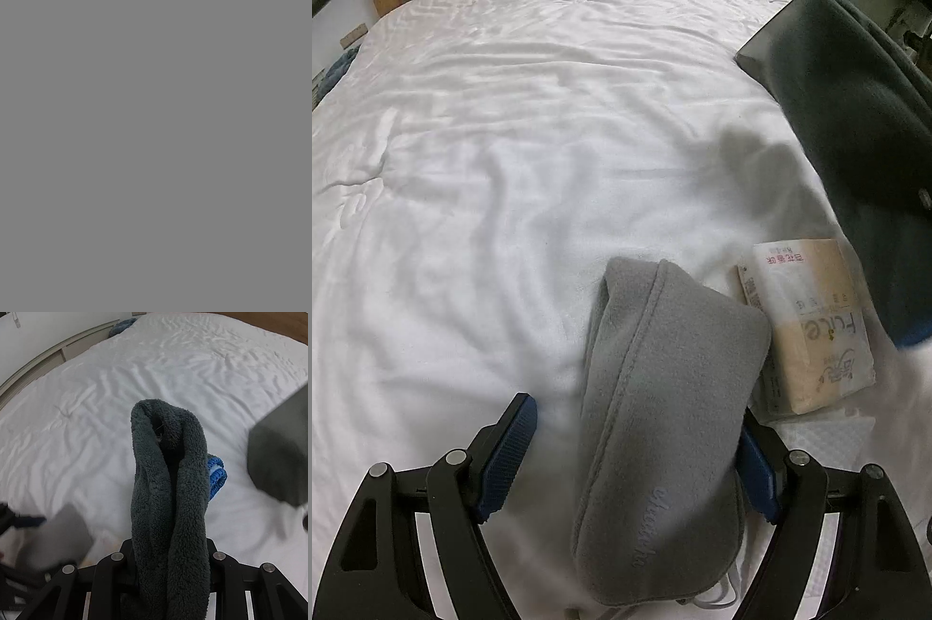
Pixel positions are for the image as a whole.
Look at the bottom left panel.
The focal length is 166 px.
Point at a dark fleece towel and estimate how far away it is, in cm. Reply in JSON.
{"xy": [167, 493], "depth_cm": 7.2}
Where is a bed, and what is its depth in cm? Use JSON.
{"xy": [84, 411], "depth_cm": 18.6}
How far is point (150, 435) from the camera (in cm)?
8.1
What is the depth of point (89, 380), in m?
0.196
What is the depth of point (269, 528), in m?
0.157
